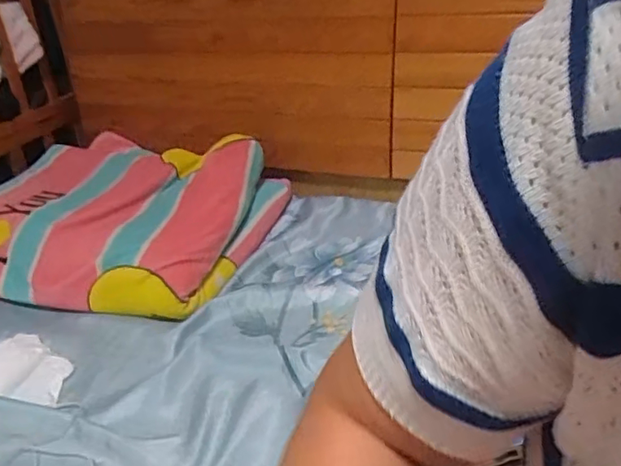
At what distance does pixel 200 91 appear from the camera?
1075mm

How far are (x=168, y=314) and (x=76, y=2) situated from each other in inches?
25.39

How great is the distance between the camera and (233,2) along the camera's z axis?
103.1 centimetres

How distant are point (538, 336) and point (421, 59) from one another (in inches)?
33.47

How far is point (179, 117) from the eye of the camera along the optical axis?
3.676 feet

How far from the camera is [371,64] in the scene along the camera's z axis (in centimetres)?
100.8

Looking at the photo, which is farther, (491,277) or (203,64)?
(203,64)

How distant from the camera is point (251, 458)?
64.3cm

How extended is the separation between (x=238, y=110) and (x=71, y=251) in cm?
42.7

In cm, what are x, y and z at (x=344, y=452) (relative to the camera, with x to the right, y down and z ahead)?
(1.7, 11.3, 29.0)

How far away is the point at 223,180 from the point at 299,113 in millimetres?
208

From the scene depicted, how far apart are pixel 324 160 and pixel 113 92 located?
1.575ft

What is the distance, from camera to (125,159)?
108.2 cm

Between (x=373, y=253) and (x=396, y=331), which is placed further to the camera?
(x=373, y=253)

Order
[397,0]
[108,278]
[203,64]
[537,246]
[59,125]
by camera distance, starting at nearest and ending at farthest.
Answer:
[537,246] → [108,278] → [397,0] → [203,64] → [59,125]

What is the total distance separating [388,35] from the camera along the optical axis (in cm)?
98.9

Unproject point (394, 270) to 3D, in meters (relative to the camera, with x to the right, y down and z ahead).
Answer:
(0.037, 0.016, 0.251)

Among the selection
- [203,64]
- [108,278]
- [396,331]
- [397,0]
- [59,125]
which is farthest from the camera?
[59,125]

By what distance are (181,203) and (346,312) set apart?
0.318 metres

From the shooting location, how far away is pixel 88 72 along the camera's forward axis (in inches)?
45.30

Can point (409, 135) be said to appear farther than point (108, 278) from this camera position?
Yes

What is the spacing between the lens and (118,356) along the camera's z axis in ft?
2.613

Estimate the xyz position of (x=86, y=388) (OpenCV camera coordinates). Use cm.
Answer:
(-30.5, 21.1, 74.6)
